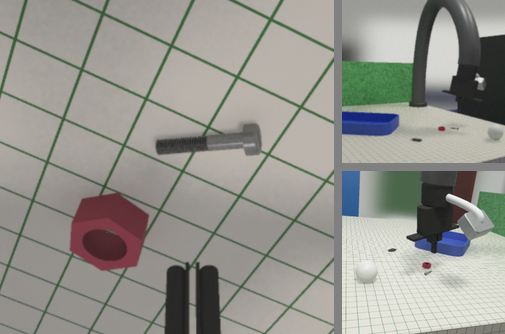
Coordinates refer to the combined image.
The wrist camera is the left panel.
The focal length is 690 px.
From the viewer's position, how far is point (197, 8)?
14.8 cm

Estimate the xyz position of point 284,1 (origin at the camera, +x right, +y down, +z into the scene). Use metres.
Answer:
(0.024, -0.034, 0.143)

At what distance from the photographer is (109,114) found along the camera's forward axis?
0.17 m

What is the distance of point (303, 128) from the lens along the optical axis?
0.533 feet

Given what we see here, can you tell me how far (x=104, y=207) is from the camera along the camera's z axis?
0.18 meters

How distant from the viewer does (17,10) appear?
15.8cm

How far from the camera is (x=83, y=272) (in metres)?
0.21

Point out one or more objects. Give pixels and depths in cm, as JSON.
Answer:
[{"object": "nut", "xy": [103, 242], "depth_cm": 19.7}, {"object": "bolt", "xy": [214, 142], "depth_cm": 16.4}]

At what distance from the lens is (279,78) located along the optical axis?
0.509 ft

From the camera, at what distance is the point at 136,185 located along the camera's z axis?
0.19m
